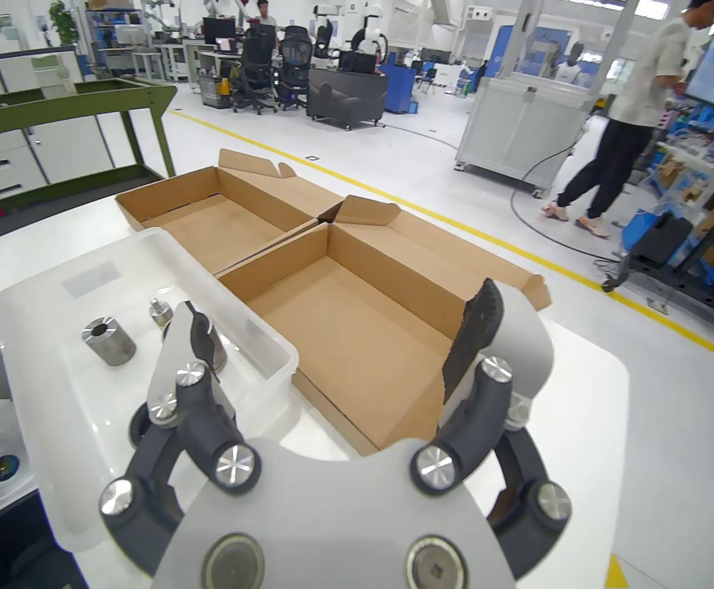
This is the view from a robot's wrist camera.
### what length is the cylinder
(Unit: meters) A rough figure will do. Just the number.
0.06

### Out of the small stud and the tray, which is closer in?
tray

